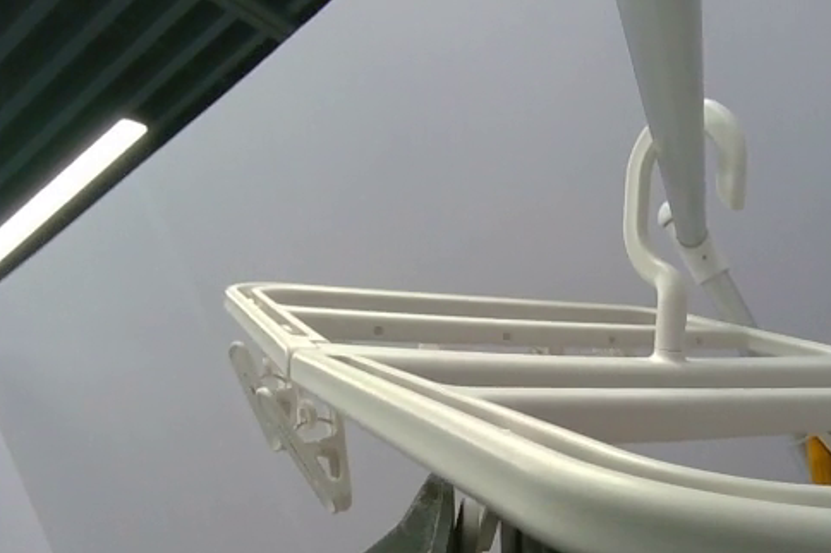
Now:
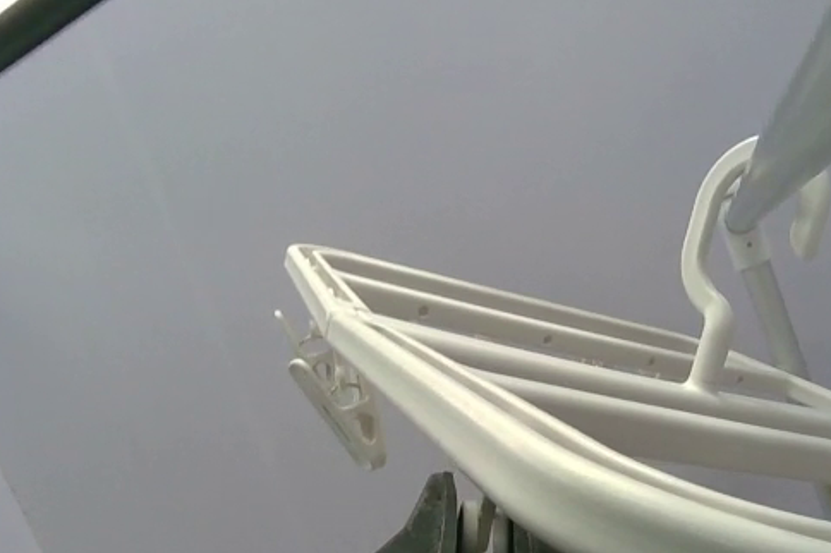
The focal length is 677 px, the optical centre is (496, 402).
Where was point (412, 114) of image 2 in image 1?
[410, 214]
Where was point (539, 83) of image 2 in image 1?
[514, 174]
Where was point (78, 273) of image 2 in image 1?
[133, 390]
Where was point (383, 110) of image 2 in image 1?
[386, 215]
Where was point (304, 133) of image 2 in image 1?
[321, 243]
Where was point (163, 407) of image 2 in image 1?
[209, 503]
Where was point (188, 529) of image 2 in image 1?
out of view
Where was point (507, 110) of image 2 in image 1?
[490, 200]
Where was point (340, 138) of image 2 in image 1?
[352, 243]
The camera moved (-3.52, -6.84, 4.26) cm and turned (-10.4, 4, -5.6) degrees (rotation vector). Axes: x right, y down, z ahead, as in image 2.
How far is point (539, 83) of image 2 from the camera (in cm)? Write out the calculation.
Same point in image 1: (514, 174)
Lens distortion: small
With the camera's turn undone = (514, 174) rotated by (10.4, -4, 5.6) degrees = (497, 28)
Parallax in y = 28 - 83 = -55 px
Pixels from centre = 28 - 402 = -374 px
Depth = (focal length * move down - pixels from centre * move ahead) / parallax = (677 * (-6.84) - (-374) * 4.26) / (-55) = (-4630.68 - (-1593.24)) / (-55) = -3037.44 / (-55) = 55.2 cm
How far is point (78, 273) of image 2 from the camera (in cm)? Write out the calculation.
Same point in image 1: (133, 390)
Lens distortion: small
With the camera's turn undone = (133, 390) rotated by (10.4, -4, 5.6) degrees = (69, 222)
Parallax in y = 222 - 273 = -51 px
Pixels from centre = 222 - 402 = -180 px
Depth = (focal length * move down - pixels from centre * move ahead) / parallax = (677 * (-6.84) - (-180) * 4.26) / (-51) = (-4630.68 - (-766.8)) / (-51) = -3863.88 / (-51) = 75.8 cm
